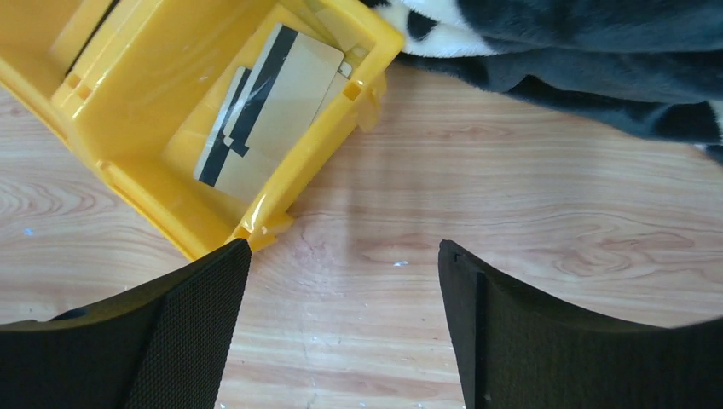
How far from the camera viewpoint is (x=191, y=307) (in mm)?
98

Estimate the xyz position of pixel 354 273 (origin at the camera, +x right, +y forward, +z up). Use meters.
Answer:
(-0.003, 0.252, -0.049)

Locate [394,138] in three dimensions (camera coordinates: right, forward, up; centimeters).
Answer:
(2.4, 24.7, 4.3)

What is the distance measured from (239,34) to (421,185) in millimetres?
157

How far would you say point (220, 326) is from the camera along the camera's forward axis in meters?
0.118

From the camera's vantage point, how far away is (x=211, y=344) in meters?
0.111

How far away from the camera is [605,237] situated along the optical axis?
23.1 centimetres

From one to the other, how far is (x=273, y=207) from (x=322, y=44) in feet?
0.417

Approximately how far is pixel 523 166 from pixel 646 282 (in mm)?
105

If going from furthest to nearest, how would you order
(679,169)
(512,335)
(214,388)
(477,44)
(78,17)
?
(78,17) → (679,169) → (477,44) → (214,388) → (512,335)

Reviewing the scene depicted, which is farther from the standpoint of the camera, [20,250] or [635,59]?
[20,250]

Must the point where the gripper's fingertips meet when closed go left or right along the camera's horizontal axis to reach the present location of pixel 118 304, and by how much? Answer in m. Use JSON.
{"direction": "left", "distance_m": 0.049}

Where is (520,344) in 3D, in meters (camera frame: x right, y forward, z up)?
(0.034, 0.076, -0.030)

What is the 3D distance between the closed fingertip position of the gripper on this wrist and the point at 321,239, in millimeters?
107

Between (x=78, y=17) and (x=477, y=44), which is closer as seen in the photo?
(x=477, y=44)

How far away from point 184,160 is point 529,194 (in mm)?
237

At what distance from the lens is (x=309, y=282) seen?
25.6cm

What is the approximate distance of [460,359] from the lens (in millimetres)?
120

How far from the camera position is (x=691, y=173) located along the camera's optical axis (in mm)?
224

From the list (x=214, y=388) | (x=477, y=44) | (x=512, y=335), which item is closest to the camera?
(x=512, y=335)

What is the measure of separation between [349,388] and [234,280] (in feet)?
0.536

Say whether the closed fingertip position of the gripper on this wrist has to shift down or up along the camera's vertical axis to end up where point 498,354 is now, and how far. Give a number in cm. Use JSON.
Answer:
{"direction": "down", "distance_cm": 1.7}

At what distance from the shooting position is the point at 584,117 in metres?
0.231

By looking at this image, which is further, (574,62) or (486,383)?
(574,62)

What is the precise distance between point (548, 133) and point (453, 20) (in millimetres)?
136

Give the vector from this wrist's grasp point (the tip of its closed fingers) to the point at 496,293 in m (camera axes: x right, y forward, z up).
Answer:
(0.040, -0.059, -0.003)

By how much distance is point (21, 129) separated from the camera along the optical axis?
0.284 meters
